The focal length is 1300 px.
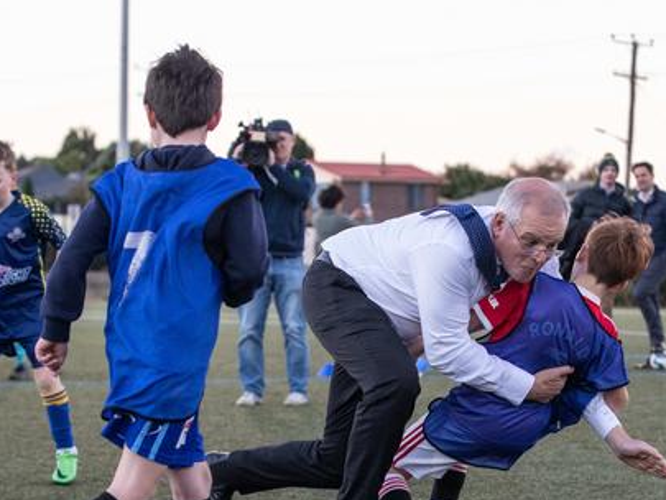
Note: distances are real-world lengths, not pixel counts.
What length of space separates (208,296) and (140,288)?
0.67 feet

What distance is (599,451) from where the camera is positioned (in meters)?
7.69

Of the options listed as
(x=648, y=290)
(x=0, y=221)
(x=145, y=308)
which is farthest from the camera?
(x=648, y=290)

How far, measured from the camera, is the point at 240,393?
36.1 ft

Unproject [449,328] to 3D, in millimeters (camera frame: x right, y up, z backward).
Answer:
(391, -262, -4356)

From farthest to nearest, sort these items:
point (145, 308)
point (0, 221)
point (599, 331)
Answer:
point (0, 221), point (599, 331), point (145, 308)

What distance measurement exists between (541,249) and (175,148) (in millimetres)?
1246

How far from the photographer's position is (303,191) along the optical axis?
389 inches

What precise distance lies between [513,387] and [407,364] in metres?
0.38

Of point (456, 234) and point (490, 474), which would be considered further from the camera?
point (490, 474)

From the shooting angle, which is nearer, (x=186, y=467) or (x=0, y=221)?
(x=186, y=467)

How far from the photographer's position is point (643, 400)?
10.3 meters

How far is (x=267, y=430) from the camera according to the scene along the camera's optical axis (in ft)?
28.7

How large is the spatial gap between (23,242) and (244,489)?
2.31 meters

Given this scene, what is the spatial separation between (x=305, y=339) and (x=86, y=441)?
233 centimetres

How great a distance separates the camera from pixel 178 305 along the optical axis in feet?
12.9

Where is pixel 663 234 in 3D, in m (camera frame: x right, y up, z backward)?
(3.52, 0.17, -13.73)

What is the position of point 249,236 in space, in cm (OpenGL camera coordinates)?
(-26, 4, -399)

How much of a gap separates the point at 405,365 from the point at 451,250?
46 cm

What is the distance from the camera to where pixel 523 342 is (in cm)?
460

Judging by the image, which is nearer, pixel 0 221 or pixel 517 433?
pixel 517 433

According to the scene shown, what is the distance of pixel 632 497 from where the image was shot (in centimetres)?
625

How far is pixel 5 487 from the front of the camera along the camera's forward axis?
6623 millimetres
